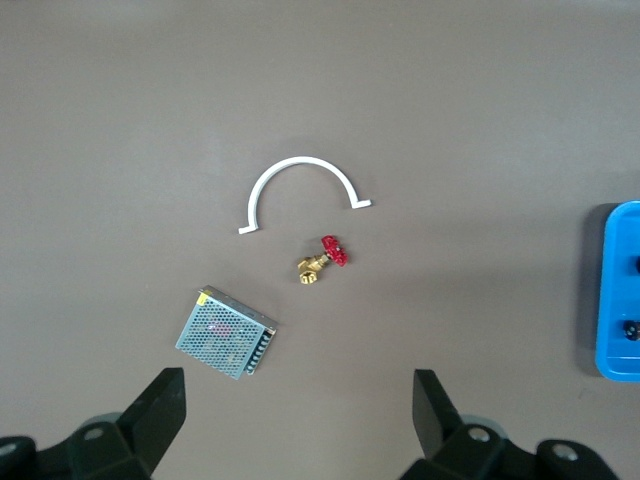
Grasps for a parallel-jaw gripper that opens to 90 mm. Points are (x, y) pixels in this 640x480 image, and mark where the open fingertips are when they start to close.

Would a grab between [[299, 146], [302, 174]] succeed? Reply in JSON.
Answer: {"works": true}

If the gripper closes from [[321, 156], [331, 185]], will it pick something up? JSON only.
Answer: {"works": false, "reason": "off_balance"}

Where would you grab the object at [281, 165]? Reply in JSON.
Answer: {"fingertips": [[290, 152], [294, 172]]}

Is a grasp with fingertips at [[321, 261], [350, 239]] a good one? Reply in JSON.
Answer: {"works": true}

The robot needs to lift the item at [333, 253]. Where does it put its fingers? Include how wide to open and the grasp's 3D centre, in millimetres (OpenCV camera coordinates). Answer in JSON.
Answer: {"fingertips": [[324, 257], [345, 241]], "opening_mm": 40, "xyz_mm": [18, 8, 580]}

